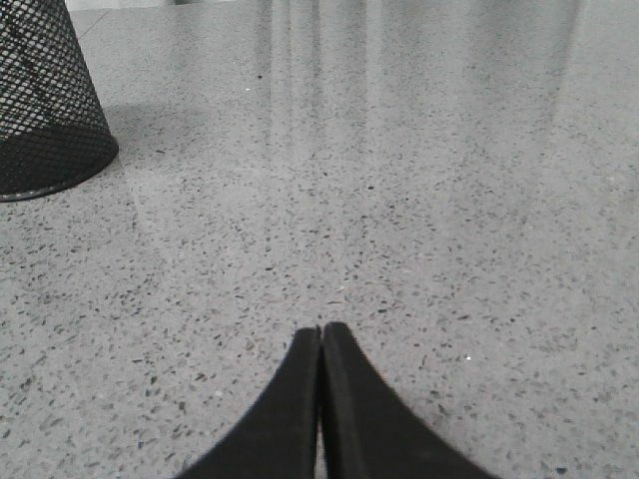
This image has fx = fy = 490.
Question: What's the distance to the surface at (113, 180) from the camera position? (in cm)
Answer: 26.5 cm

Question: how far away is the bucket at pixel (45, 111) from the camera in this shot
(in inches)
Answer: 9.7 in

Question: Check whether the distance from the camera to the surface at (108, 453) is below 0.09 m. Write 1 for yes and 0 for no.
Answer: 0

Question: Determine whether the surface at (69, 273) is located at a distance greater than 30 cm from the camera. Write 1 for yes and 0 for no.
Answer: 0

